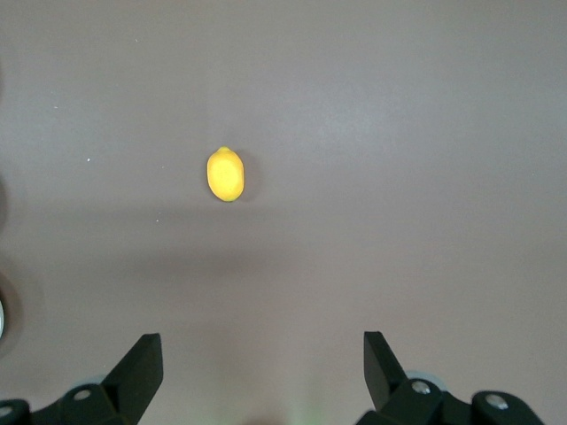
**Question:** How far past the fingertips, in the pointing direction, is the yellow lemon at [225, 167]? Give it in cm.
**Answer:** 40.4cm

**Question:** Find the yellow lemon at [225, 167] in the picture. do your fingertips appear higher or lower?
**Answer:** lower

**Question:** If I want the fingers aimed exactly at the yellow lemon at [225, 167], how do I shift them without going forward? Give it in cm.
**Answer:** left: 8.3cm, up: 8.8cm

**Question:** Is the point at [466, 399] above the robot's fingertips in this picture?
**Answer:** no

